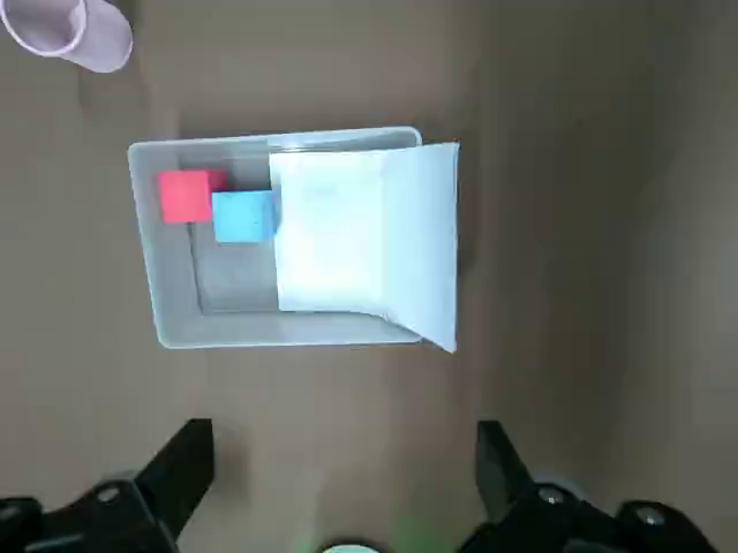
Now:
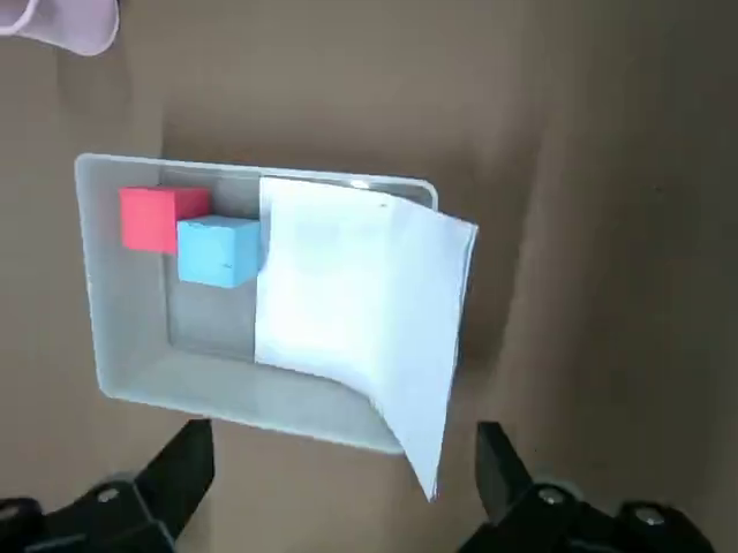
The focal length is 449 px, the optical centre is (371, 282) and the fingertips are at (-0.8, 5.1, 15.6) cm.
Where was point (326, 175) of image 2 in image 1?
[326, 136]
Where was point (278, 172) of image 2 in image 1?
[285, 141]
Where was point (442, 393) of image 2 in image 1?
[449, 281]
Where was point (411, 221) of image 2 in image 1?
[399, 161]
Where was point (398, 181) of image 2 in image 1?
[387, 131]
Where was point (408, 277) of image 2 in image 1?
[405, 203]
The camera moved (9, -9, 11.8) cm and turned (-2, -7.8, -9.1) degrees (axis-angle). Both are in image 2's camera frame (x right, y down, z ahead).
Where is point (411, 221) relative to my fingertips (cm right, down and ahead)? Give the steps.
In image 1: (399, 161)
Lens distortion: small
Corrected for the turn = (399, 161) rotated by (2, 7.8, 9.1) degrees = (482, 152)
Disparity in x = 482 − 411 = 71 px
Pixels from centre = 482 − 371 = 111 px
Depth = (focal length × move right − pixels from centre × move ahead) ÷ disparity = (449 × 9 − 111 × 11.8) ÷ 71 = (4041 − 1309.8) ÷ 71 = 2731.2 ÷ 71 = 38.5 cm
Right of the camera = (x − centre x) × depth ÷ focal length = (411 − 371) × 38.5 ÷ 449 = 3.4 cm
Down from the camera = (y − centre y) × depth ÷ focal length = (221 − 282) × 38.5 ÷ 449 = -5.2 cm
From the fingertips = (right, down, depth) − fingertips = (3.4, -5.2, 38.5) − (-0.8, 5.1, 15.6) = (4.2, -10.3, 22.9) cm
Would closing now pinch that exact spot? no
